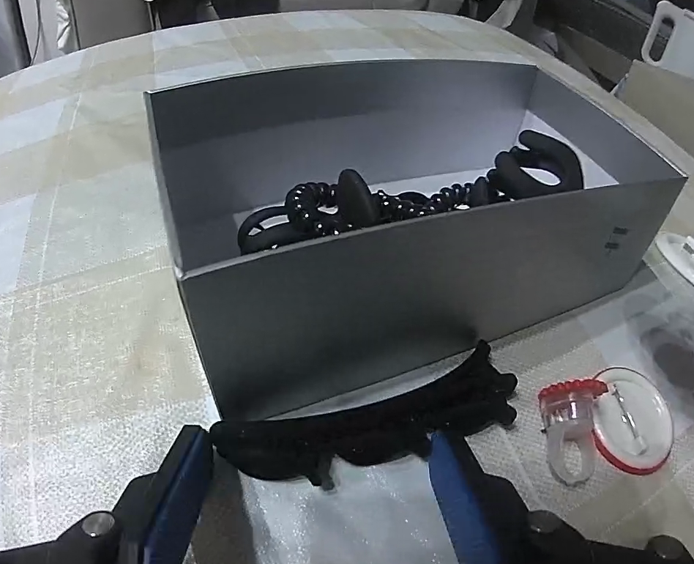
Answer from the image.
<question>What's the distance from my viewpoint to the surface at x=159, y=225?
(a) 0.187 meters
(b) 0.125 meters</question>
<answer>(a) 0.187 meters</answer>
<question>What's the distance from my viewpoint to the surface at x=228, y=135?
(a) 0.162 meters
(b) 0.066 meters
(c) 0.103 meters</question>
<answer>(a) 0.162 meters</answer>
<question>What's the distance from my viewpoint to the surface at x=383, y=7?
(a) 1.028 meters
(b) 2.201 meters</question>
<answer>(a) 1.028 meters</answer>
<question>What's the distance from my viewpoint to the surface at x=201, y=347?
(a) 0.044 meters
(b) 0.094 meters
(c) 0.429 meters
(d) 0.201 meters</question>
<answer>(b) 0.094 meters</answer>
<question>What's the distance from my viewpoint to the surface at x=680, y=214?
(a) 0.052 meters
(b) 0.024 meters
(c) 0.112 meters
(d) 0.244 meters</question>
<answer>(d) 0.244 meters</answer>
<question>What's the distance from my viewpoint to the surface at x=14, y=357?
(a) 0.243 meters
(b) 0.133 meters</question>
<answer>(b) 0.133 meters</answer>
